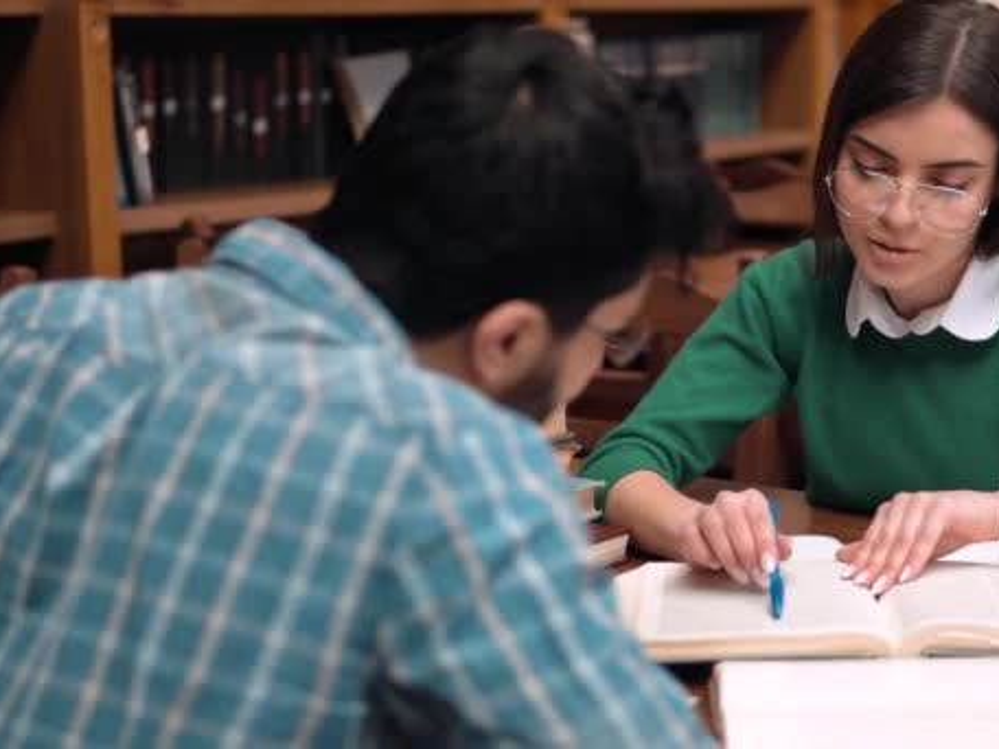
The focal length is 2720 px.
Tell me the distance from the viewpoint to the green sweater located at (978, 415). Report lengths in m. Digits only.
2.34

The eyeglasses located at (888, 189) — real length? Report lengths in m. Digits only.
0.14

